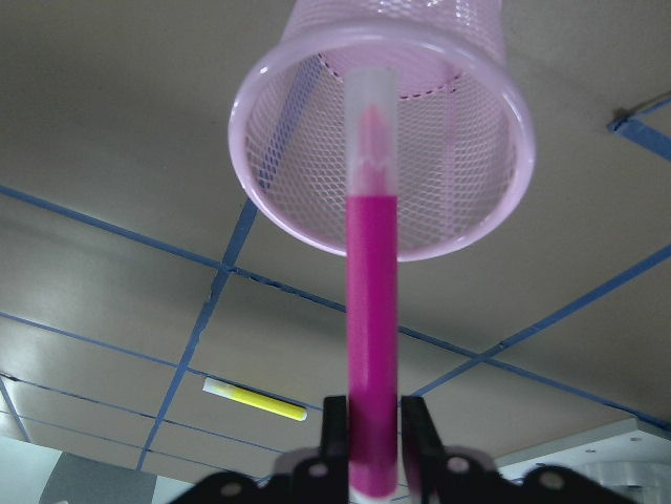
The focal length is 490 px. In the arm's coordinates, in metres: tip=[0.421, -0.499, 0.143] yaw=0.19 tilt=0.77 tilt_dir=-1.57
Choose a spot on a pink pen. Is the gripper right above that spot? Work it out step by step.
Pink pen: at (369, 86)
Spot straight below the gripper: (373, 427)
Error right in the picture ≈ -0.011 m
Error up in the picture ≈ 0.089 m
Picture right, in the arm's axes = (cos(yaw), sin(yaw)) = (cos(0.19), sin(0.19)) = (0.982, 0.189)
Picture up, in the arm's axes = (-sin(yaw), cos(yaw)) = (-0.189, 0.982)
Move = error right × picture right + error up × picture up = -0.011 × (0.982, 0.189) + 0.089 × (-0.189, 0.982) = (-0.028, 0.085) m
Goal = tip + move = (0.421, -0.499) + (-0.028, 0.085) = (0.393, -0.414) m
Length of the move = √((-0.028)² + 0.085²) = 0.089 m
Lined up (within 0.02 m)? 0.089 ≥ 0.02, so no
